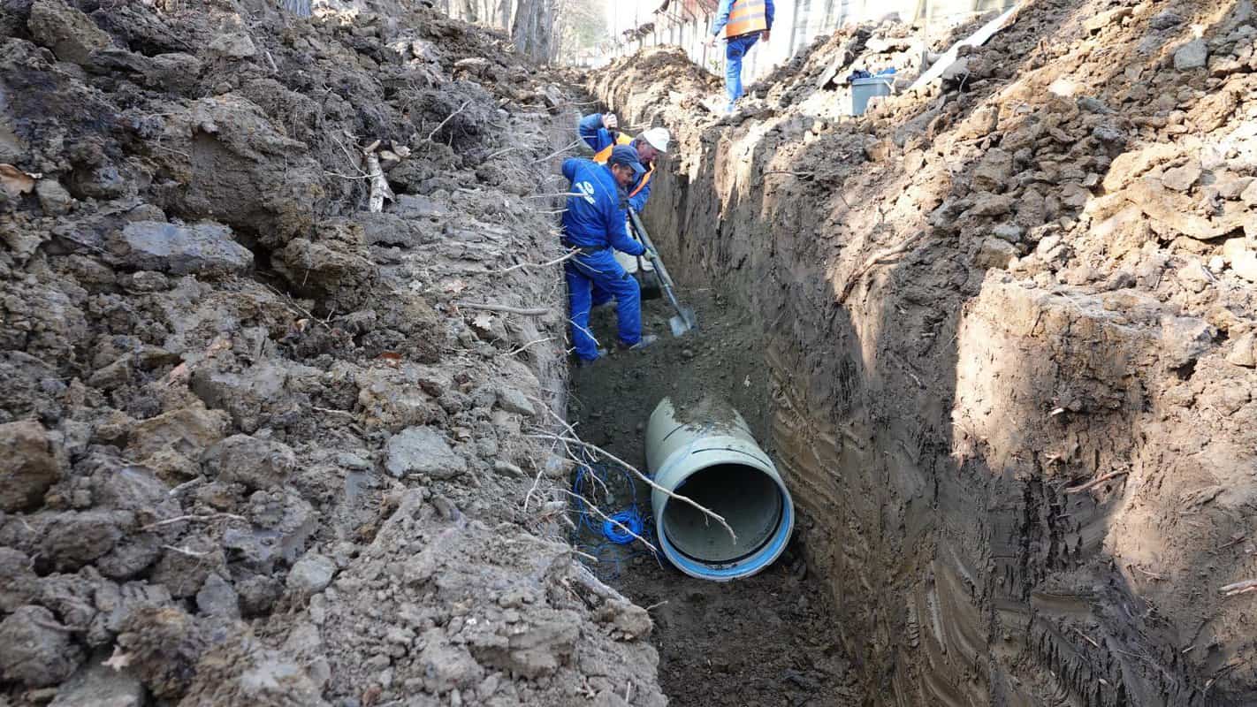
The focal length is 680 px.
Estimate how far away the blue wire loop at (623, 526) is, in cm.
435.5
